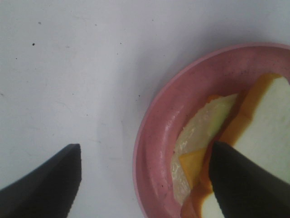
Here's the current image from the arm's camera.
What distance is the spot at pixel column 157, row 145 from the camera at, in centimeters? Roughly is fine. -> It's 22 centimeters away.
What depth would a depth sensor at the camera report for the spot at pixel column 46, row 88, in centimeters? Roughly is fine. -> 22 centimeters, roughly.
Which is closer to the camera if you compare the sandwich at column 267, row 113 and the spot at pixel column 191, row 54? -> The sandwich at column 267, row 113 is in front.
